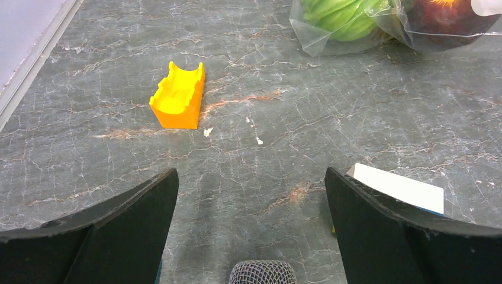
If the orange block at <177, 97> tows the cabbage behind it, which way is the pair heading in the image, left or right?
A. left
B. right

A

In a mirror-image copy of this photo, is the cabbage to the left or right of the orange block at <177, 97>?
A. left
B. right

A

